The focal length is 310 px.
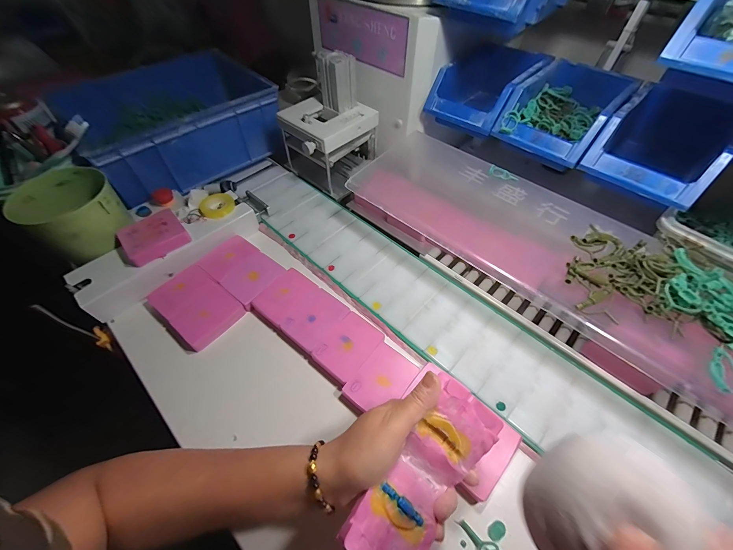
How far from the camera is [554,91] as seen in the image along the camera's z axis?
0.489m

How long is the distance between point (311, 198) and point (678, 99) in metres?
0.604

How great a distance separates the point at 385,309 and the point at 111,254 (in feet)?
1.292

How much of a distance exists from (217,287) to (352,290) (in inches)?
7.47

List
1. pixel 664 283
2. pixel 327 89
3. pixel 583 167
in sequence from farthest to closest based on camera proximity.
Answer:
pixel 327 89 → pixel 583 167 → pixel 664 283

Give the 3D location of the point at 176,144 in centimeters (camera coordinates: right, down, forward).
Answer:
(-31.6, -21.6, 51.8)

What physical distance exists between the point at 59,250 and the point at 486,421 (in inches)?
23.46

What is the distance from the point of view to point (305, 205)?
55.9 cm

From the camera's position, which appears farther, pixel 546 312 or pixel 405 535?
pixel 546 312

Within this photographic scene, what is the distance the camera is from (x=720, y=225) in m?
0.451

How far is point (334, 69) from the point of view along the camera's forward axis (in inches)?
19.52

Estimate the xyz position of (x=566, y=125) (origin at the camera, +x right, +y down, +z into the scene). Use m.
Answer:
(0.293, -0.219, 0.458)

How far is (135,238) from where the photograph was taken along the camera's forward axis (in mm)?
439

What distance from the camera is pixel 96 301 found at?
40.3 cm

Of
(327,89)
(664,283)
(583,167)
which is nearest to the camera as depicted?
(664,283)

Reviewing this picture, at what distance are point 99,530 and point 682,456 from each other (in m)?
0.537

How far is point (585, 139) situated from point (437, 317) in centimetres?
29.6

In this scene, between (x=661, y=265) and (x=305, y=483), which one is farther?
(x=661, y=265)

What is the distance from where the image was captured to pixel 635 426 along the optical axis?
33.9cm

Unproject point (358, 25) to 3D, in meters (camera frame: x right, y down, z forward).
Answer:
(-0.013, -0.408, 0.510)

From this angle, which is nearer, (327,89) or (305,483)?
(305,483)

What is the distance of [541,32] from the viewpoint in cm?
58.3

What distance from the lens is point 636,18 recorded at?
0.423 metres
